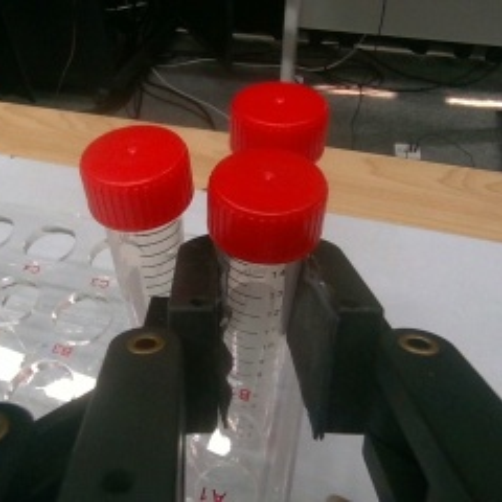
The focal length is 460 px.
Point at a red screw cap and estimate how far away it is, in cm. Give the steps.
Pixel: (281, 109)
Endpoints: (233, 114), (327, 124)
Apparent size = sqrt((327 - 233)**2 + (124 - 114)**2) = 95 px
Physical size ~ 1.6 cm
Depth = focal length * physical size / apparent size = 460 * 1.6 / 95 = 7.7 cm
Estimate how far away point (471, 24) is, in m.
1.30
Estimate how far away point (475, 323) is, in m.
0.20
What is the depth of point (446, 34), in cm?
134.4
